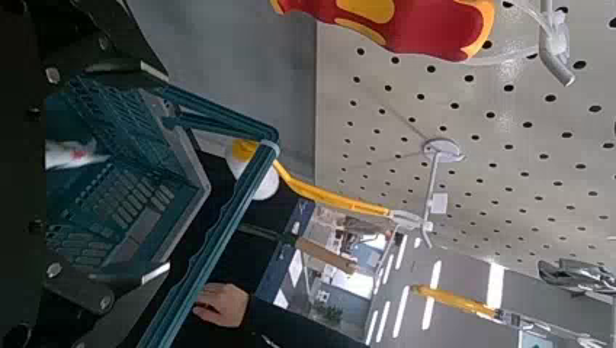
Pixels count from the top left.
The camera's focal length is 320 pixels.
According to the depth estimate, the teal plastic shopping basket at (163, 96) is 26.0 centimeters from the camera.
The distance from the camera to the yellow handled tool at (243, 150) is 27.1 centimeters.
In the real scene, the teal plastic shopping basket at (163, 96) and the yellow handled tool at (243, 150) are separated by 7.9 centimeters, point to point.
